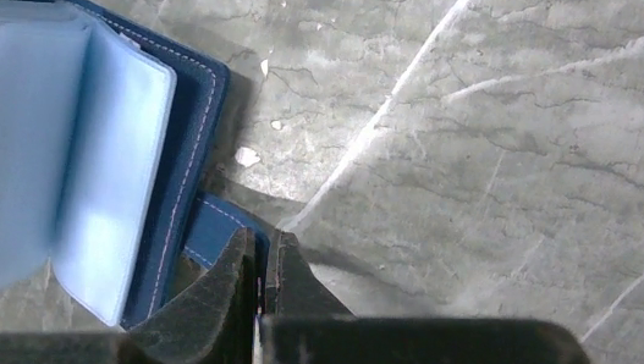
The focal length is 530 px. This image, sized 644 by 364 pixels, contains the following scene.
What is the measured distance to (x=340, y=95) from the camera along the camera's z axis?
15.1cm

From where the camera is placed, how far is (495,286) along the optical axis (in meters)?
0.14

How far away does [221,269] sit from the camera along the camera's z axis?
112 millimetres

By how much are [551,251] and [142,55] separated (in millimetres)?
124

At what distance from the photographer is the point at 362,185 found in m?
0.15

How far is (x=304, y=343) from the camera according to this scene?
1.33 inches

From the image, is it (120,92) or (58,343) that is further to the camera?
(120,92)

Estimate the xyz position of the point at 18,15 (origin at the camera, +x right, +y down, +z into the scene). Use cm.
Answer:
(-8.6, -4.7, 14.3)

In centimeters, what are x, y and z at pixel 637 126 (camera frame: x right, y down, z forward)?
(7.2, -1.3, 12.5)

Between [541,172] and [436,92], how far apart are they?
3.3 cm

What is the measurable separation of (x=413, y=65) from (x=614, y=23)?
0.151 ft

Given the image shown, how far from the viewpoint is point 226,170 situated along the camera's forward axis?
0.17 m

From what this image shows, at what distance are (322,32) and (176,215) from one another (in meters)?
0.07

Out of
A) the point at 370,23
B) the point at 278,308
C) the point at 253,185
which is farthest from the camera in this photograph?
the point at 253,185

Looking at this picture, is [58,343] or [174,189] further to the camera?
[174,189]

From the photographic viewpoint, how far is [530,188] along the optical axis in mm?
136

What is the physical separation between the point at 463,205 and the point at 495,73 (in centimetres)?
3.5

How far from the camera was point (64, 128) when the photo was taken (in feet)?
0.54

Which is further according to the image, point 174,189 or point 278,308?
point 174,189

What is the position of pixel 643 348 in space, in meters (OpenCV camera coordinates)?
(0.078, 0.041, 0.134)

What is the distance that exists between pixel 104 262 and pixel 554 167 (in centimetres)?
13.9

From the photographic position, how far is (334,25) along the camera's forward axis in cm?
14.8

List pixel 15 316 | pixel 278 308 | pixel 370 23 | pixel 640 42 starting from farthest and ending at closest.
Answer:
pixel 15 316
pixel 370 23
pixel 640 42
pixel 278 308
